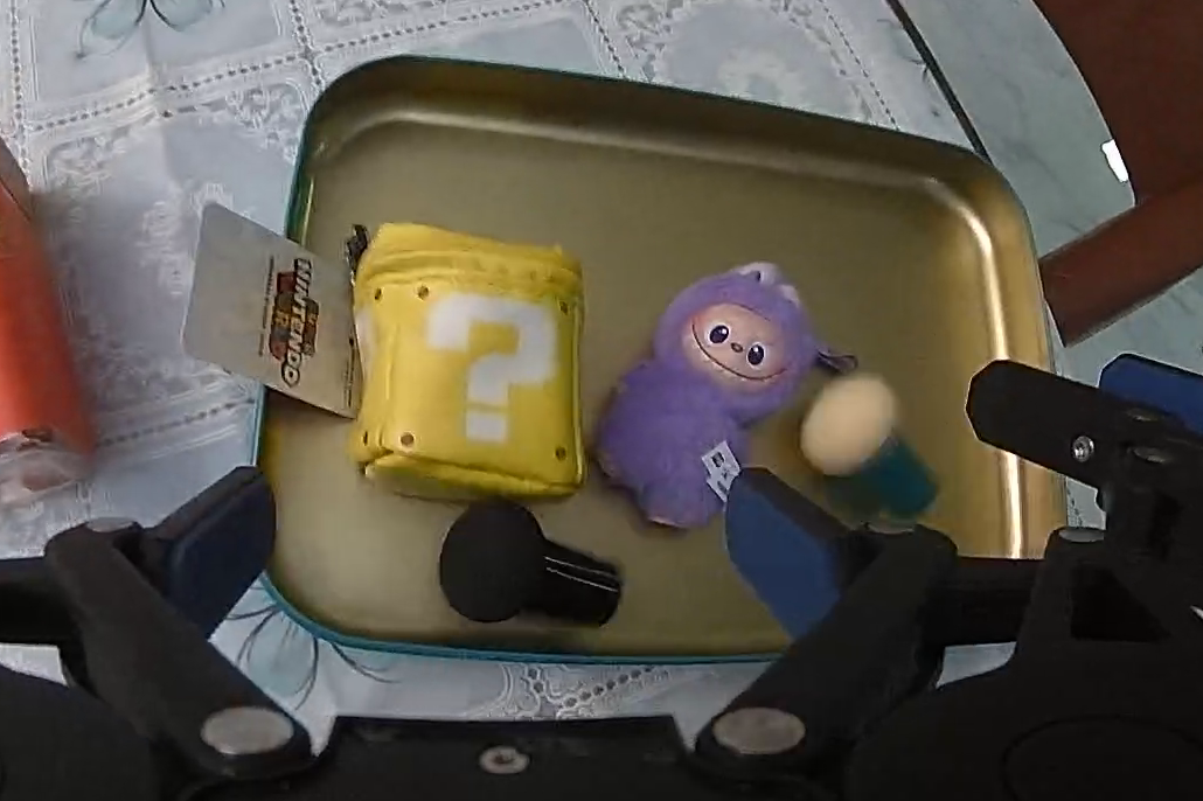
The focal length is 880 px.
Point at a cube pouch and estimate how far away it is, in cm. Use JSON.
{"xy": [470, 363], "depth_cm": 23.9}
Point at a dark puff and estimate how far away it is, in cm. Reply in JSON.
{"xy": [524, 563], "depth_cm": 25.4}
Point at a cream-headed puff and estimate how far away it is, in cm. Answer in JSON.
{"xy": [859, 433], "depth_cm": 28.1}
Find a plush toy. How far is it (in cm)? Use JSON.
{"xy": [694, 398], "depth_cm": 28.6}
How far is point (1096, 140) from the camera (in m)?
1.457
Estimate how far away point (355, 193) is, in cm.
32.6
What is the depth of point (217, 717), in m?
0.061
